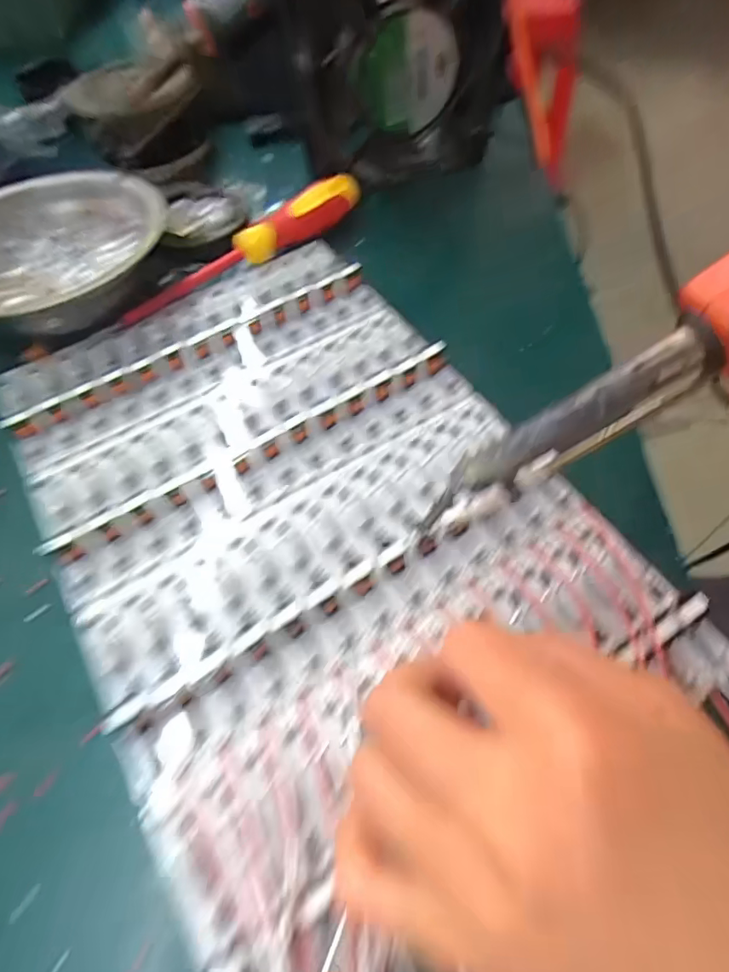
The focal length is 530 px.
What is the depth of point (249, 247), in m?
0.295
